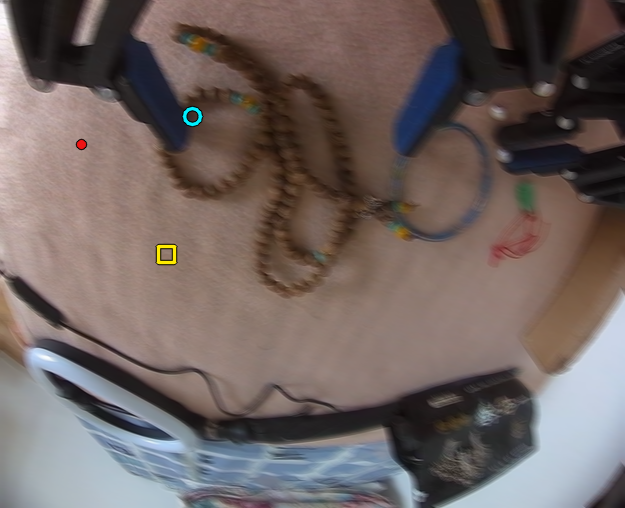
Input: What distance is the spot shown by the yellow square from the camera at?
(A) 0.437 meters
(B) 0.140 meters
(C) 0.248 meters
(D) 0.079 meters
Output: B
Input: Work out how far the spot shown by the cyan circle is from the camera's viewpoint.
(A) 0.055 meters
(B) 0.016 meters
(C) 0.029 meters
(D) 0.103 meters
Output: D
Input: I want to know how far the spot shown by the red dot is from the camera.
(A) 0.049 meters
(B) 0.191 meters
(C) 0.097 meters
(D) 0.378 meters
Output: C
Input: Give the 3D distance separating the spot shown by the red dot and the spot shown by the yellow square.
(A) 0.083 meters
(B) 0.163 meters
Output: A
